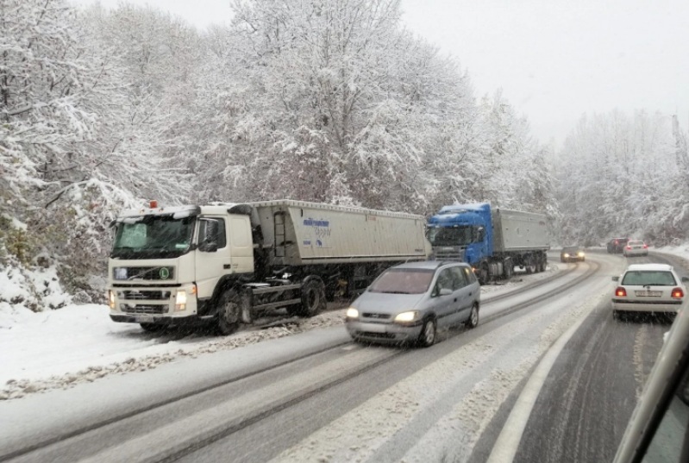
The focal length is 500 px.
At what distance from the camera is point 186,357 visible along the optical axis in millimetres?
8945

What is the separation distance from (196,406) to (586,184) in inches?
3263

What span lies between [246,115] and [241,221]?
39.5 feet

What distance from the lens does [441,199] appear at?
2933cm

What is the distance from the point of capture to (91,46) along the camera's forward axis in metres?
20.0

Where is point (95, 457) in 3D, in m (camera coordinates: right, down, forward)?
(-2.27, 2.06, 4.59)

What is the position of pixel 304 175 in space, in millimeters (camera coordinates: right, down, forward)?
(-1746, -2468, 22156)

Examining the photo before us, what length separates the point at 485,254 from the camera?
23781mm

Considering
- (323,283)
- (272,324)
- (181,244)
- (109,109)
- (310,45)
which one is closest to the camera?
(181,244)

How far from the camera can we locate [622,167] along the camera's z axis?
73625 millimetres

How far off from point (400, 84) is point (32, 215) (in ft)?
59.7

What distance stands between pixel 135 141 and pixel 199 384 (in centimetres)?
1357

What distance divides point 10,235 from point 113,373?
7.20m

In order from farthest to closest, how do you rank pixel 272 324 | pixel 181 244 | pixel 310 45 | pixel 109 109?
pixel 310 45, pixel 109 109, pixel 272 324, pixel 181 244

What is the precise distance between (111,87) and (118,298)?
10.5 metres

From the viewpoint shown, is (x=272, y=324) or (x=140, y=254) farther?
(x=272, y=324)

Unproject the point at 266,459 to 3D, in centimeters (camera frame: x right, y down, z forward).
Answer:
(-69, 200, 441)

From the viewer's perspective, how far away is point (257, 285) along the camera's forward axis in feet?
40.2

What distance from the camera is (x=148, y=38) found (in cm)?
3578

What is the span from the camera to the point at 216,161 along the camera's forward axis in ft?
85.1

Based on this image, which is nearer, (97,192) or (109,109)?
(97,192)

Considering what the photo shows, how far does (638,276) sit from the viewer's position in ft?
39.7

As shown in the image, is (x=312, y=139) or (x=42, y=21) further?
(x=312, y=139)
